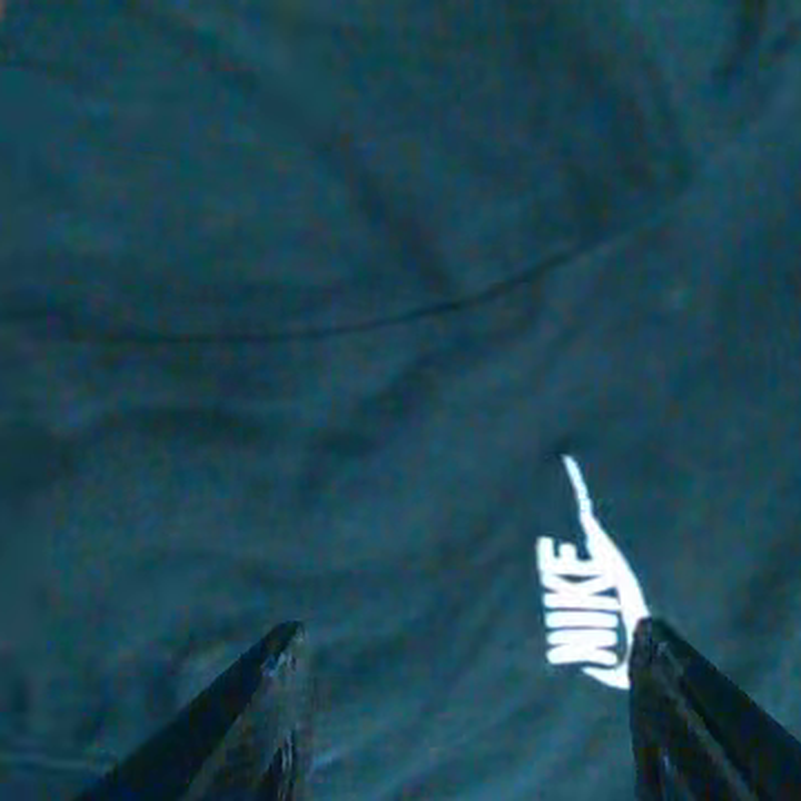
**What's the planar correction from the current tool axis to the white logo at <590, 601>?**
2.4 centimetres to the right, 3.2 centimetres down.

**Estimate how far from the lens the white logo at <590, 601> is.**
15.1 centimetres.

